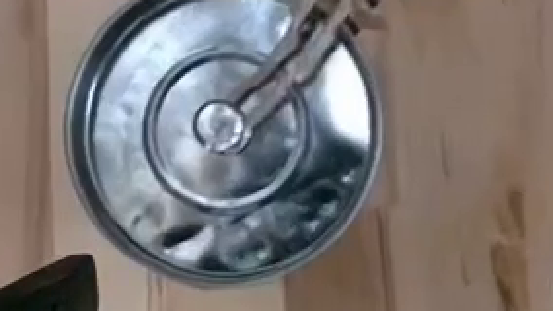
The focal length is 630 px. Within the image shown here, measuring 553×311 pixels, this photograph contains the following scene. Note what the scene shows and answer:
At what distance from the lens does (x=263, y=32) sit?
0.493ft

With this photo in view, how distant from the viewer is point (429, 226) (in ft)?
0.755

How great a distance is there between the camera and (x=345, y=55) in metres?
0.151

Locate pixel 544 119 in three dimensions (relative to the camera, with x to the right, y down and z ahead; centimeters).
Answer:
(9.8, -1.3, 23.0)

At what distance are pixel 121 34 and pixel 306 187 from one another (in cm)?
5.8

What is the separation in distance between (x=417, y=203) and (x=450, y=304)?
0.126 ft

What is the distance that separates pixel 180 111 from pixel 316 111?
0.106 feet

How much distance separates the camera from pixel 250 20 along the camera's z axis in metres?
0.151

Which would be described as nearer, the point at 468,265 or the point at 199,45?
the point at 199,45

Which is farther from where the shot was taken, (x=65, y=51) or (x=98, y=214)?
(x=65, y=51)

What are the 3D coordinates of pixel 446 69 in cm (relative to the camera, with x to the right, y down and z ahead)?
(6.3, -3.2, 23.4)

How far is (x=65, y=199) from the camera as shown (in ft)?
0.801

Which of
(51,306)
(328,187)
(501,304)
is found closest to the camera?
(51,306)

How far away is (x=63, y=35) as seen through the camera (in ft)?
0.816

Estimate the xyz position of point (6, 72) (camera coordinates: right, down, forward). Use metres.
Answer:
(-0.106, -0.033, 0.250)

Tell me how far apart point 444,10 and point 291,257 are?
134 mm

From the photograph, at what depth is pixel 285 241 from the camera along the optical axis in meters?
0.146

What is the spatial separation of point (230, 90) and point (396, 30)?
10.8cm

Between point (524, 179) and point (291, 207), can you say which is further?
point (524, 179)

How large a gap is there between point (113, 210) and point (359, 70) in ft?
0.223

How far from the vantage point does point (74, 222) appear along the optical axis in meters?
0.243

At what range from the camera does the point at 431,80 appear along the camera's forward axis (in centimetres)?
23.4

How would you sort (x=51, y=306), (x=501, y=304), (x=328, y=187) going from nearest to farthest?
(x=51, y=306)
(x=328, y=187)
(x=501, y=304)
